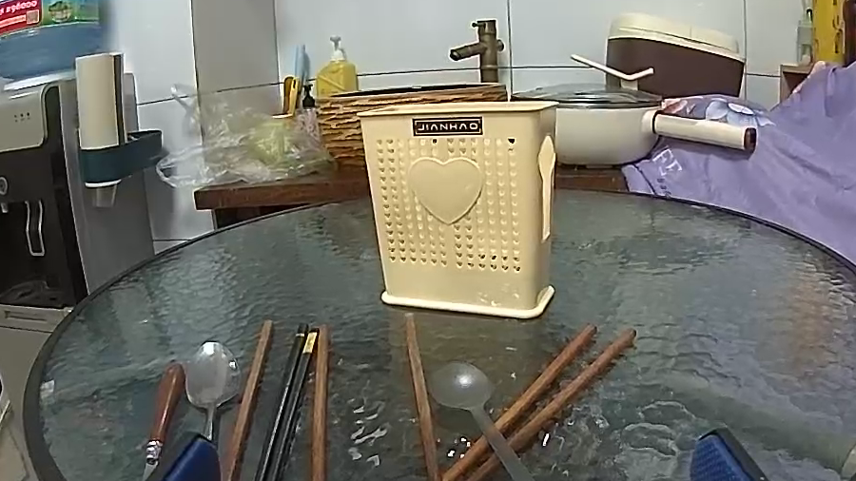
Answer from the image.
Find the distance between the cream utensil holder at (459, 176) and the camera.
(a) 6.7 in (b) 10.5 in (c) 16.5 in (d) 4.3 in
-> c
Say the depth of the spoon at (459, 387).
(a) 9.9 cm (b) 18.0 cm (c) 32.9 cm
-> c
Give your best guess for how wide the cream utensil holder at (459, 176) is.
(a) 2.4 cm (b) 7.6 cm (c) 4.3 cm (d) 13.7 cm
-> d
